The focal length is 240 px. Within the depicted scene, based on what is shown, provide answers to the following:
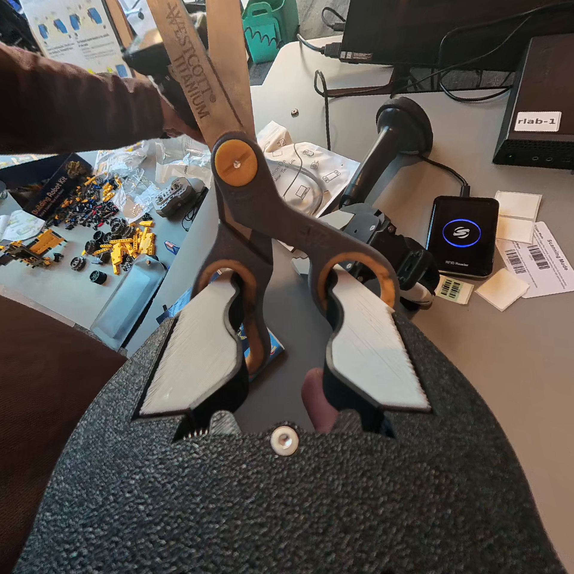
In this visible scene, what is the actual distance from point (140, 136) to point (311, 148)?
0.995ft

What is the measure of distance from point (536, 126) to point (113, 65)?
2.945 feet

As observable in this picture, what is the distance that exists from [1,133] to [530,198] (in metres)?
0.680

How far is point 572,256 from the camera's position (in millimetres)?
263

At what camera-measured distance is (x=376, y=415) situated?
0.063 meters

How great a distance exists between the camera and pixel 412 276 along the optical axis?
7.43 inches

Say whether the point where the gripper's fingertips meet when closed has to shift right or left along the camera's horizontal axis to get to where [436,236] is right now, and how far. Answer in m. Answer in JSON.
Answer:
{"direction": "right", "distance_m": 0.185}

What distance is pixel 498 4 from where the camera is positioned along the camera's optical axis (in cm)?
34.9

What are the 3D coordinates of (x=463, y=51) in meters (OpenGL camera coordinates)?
(0.281, 0.374, -0.382)

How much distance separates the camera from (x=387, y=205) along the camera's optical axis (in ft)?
1.139

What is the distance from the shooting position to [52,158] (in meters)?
0.698

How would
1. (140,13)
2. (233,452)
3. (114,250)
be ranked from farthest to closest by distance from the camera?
1. (140,13)
2. (114,250)
3. (233,452)

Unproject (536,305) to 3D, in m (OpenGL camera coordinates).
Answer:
(0.267, -0.020, -0.258)

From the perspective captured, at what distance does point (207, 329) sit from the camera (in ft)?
0.281

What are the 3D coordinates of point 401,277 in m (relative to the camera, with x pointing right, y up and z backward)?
(0.092, 0.007, -0.193)

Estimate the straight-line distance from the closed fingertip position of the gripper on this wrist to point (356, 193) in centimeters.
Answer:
21.4

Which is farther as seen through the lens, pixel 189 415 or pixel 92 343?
pixel 92 343

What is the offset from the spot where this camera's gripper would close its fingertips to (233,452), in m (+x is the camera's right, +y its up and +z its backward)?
(-0.011, -0.048, 0.103)

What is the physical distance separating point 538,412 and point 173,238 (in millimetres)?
654

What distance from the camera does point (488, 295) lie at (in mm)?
274

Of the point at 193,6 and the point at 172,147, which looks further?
the point at 172,147

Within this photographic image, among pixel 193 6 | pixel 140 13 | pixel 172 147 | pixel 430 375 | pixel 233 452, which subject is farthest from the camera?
pixel 140 13

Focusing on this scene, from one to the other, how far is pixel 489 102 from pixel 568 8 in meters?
0.140

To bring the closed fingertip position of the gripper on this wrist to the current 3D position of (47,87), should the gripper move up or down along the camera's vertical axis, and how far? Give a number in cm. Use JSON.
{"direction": "up", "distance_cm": 25.7}

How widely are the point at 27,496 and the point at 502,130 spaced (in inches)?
24.99

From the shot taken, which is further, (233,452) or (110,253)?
(110,253)

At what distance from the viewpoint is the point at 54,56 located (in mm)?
662
